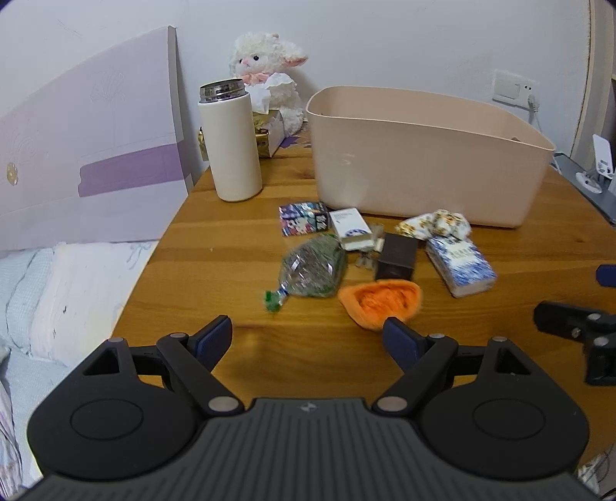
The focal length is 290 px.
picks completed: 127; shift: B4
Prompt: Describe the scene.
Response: A wooden table holds a large beige bin, a pale bottle with a metallic lid and a loose group of small packets and boxes. A plush toy sits near the wall at the back. Black gripper parts reach in from the bottom of the view.

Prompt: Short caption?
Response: Gripper facing a cluttered tabletop

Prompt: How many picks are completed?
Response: 127 picks are completed.

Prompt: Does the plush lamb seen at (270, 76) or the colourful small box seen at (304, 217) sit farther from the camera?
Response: plush lamb

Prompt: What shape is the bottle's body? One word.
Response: Cylindrical

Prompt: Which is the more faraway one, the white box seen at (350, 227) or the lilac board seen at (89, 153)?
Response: lilac board

